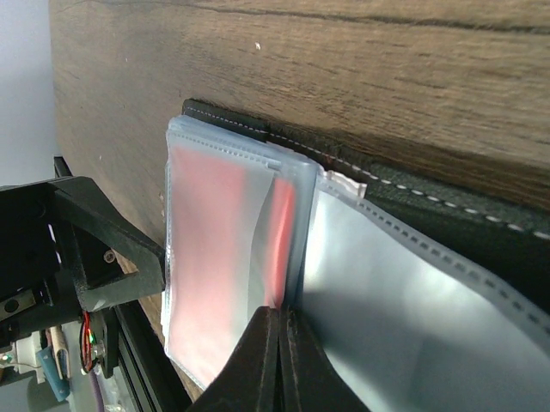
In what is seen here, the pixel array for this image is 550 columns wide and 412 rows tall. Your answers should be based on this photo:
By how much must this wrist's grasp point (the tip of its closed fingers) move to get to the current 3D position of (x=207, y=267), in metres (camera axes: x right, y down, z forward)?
(-0.023, -0.015, 0.012)

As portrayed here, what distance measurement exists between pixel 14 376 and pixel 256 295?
150.4 cm

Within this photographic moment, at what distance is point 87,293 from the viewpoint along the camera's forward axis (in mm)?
162

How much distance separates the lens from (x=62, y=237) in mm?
161

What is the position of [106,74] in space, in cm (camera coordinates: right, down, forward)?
(-12.0, -9.5, 23.9)

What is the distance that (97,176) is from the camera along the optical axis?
0.972 ft

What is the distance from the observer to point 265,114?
0.333ft

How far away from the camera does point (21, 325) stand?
1.007 feet

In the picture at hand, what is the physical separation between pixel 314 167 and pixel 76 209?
0.388 ft

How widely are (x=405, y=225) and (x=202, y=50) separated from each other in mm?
104

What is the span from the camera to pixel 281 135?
0.096 meters

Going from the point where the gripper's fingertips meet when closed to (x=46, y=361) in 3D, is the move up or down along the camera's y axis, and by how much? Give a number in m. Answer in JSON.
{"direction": "down", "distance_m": 0.273}

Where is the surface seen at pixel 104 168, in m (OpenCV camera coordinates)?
(-0.138, -0.031, 0.273)

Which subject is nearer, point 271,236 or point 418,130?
point 418,130

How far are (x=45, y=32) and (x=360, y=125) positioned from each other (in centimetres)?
58.5

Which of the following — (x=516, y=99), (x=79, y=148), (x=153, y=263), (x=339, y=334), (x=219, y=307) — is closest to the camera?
(x=516, y=99)

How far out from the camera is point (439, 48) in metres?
0.060

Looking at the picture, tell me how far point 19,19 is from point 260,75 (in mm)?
545

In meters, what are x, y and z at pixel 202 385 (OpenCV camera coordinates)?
(-0.025, 0.064, 0.118)

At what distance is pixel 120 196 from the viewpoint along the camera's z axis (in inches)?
9.48

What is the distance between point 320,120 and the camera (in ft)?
0.277

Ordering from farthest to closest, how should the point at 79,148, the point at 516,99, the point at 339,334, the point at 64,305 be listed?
1. the point at 79,148
2. the point at 64,305
3. the point at 339,334
4. the point at 516,99

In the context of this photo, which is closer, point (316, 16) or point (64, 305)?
point (316, 16)

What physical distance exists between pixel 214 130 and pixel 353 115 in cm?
4.5

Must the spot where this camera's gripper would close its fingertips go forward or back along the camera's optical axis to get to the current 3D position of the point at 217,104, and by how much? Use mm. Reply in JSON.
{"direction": "forward", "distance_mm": 27}

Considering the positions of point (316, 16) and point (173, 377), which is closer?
point (316, 16)

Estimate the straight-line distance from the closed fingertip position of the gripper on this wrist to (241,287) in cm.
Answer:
1.5
